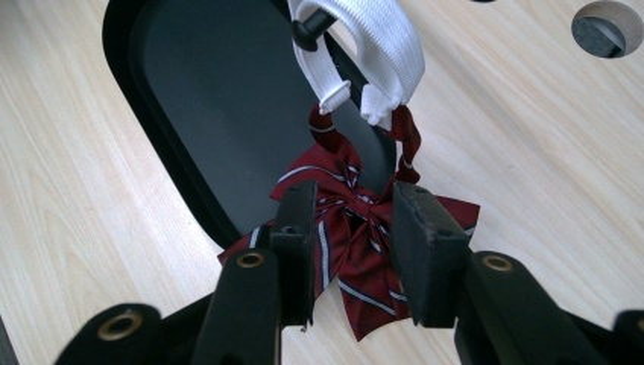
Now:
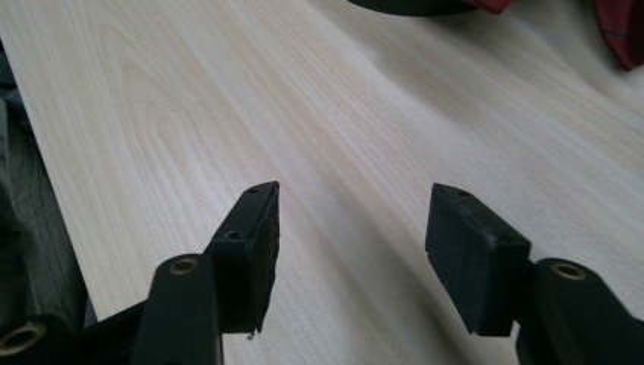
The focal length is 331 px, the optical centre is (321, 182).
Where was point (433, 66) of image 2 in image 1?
hidden
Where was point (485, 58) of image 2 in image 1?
hidden
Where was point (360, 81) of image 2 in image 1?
hidden
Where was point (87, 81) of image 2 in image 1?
[37, 261]
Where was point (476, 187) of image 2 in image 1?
out of view
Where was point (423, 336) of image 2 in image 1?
out of view
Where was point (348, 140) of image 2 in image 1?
hidden
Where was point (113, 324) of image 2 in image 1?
on the gripper
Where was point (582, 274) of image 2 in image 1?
on the gripper
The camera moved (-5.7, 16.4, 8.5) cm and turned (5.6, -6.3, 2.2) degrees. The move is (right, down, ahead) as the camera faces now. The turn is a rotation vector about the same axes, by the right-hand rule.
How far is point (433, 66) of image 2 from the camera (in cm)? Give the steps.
Match in image 1: hidden, so can't triangulate
Depth by eye ≈ 14.7 cm
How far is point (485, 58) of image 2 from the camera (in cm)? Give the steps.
Match in image 1: hidden, so can't triangulate
Depth by eye ≈ 14.2 cm
